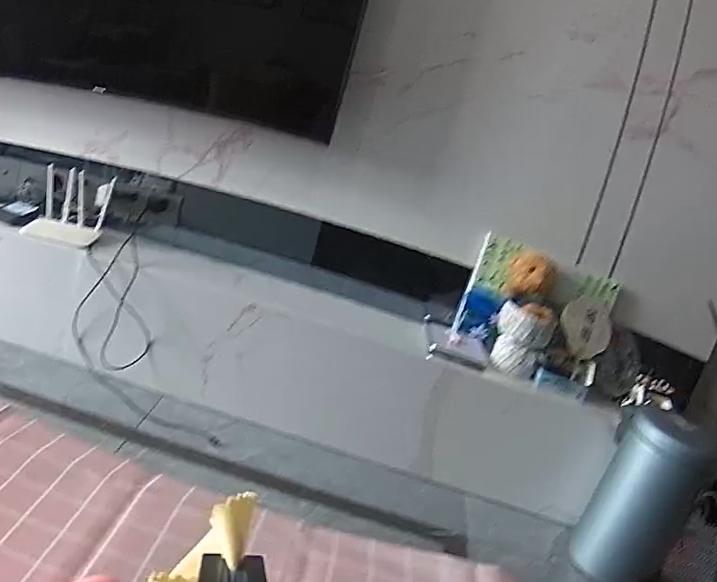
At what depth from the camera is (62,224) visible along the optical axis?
1.701 metres

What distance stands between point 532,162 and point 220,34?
2.709ft

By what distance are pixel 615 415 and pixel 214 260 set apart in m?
1.097

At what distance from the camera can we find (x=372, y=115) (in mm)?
1696

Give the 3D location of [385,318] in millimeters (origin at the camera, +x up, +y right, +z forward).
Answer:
(-68, 68, 1748)

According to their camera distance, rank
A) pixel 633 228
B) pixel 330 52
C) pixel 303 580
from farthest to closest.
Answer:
1. pixel 633 228
2. pixel 330 52
3. pixel 303 580

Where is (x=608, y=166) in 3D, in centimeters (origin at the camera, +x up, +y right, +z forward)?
(33.6, 65.2, 166.7)

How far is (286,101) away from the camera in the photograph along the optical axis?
1.598 m

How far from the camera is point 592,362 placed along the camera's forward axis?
167.1 centimetres

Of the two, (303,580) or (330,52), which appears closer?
(303,580)

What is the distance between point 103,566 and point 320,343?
3.626ft

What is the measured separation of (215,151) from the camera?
175.3cm

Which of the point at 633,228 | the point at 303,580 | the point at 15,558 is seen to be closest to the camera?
the point at 15,558

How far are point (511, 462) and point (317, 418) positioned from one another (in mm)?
491

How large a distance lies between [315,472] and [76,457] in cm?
98.3

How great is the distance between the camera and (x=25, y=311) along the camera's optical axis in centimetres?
161.9

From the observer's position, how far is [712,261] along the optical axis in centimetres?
168.7

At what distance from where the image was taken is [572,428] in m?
1.576

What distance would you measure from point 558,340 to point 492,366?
0.641ft

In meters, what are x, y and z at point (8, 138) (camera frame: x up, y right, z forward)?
(0.488, -0.998, 1.786)

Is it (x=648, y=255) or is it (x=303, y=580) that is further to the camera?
(x=648, y=255)

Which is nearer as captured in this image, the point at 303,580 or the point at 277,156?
the point at 303,580

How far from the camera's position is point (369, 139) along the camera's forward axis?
171.2cm
